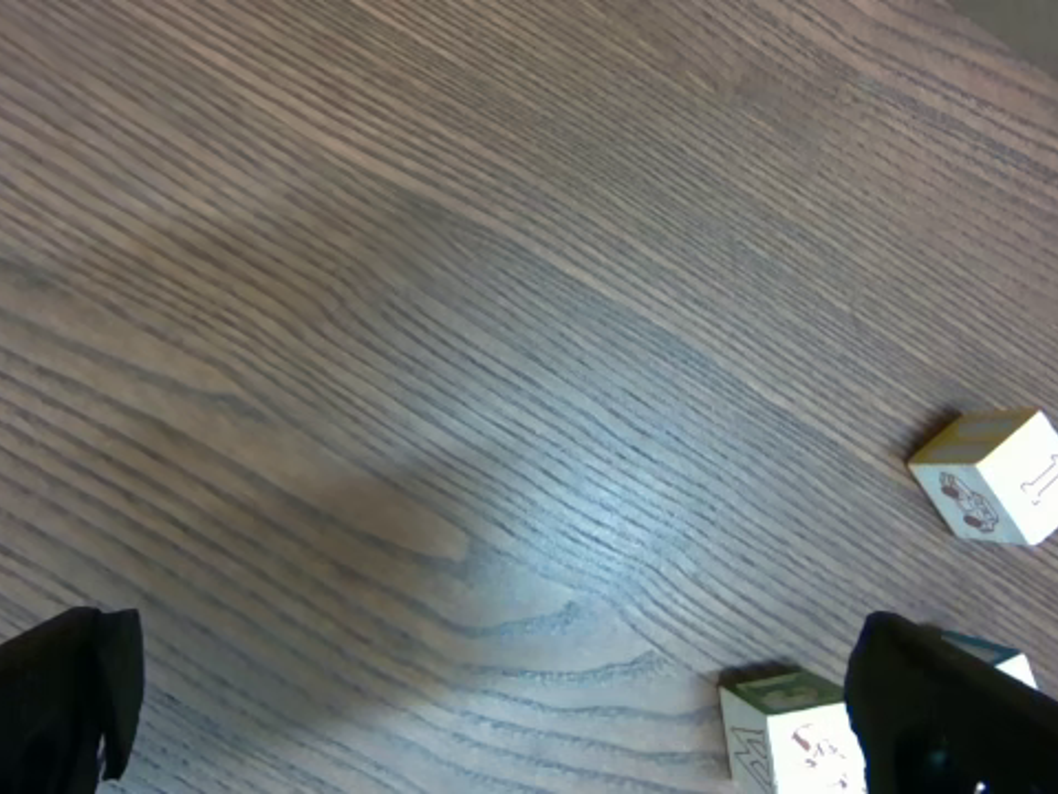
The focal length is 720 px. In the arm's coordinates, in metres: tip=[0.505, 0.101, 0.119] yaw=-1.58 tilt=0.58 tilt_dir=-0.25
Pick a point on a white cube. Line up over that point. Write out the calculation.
White cube: pixel (997, 470)
Where the gripper would land: (403, 554)
Offset right in the image: about 0.176 m
Offset up in the image: about 0.026 m
Image right, in the arm's axes = (cos(yaw), sin(yaw)) = (cos(-1.58), sin(-1.58)) = (-0.009, -1.000)
Image up, in the arm's axes = (-sin(yaw), cos(yaw)) = (1.000, -0.009)
Move = offset right * image right + offset up * image up = 0.176 * (-0.009, -1.000) + 0.026 * (1.000, -0.009) = (0.024, -0.176) m
Goal = tip + move = (0.505, 0.101) + (0.024, -0.176) = (0.529, -0.075) m
Distance to move = sqrt(0.024^2 + (-0.176)^2) = 0.178 m
Already lined up (within 0.02 m)? 0.178 >= 0.02, so no
